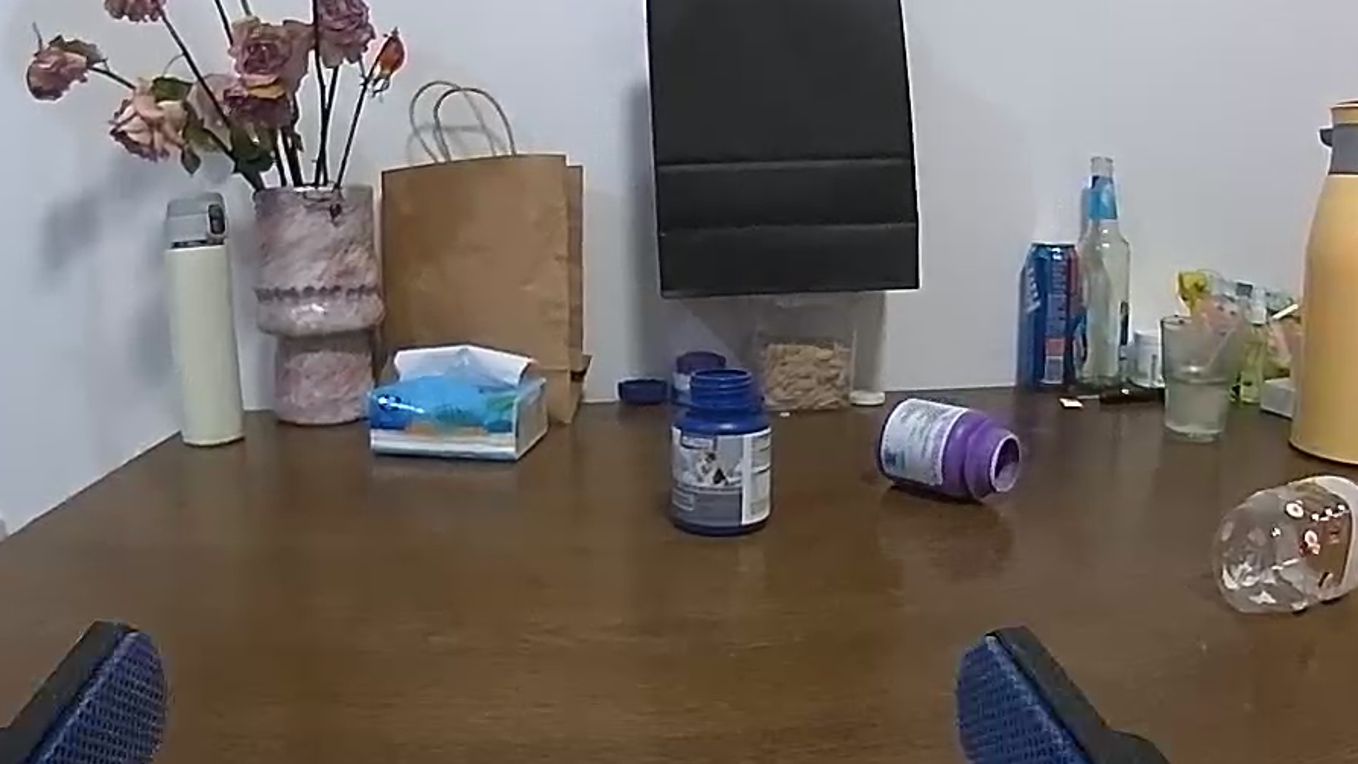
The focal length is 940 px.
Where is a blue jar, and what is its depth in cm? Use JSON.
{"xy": [720, 437], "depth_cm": 56.1}
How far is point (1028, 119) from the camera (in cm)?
94.6
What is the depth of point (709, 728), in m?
0.352
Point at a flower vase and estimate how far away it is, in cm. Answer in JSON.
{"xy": [315, 279], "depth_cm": 88.2}
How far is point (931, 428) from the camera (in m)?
0.617
